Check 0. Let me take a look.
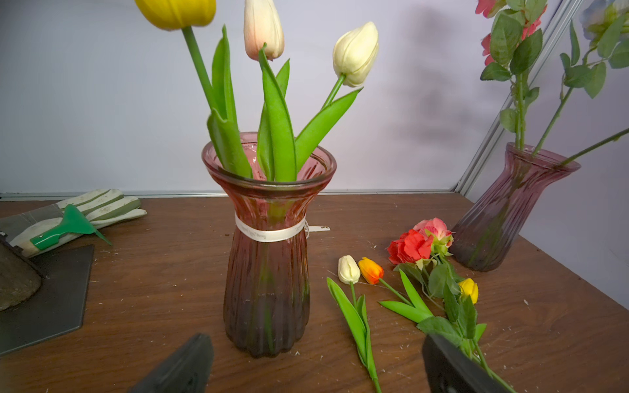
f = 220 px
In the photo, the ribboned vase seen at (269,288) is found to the left of the gripper.
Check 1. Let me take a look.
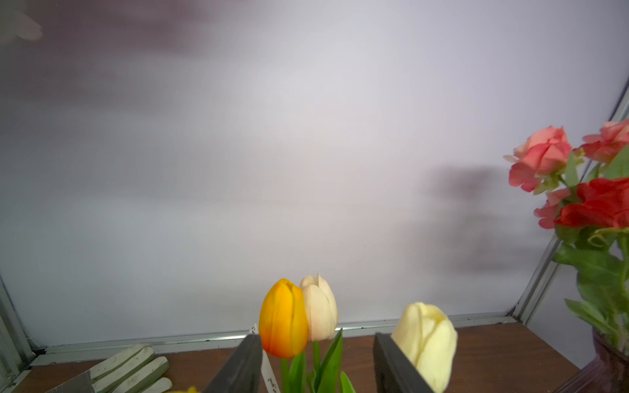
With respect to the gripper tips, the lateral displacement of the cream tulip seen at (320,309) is 0.4 centimeters right.
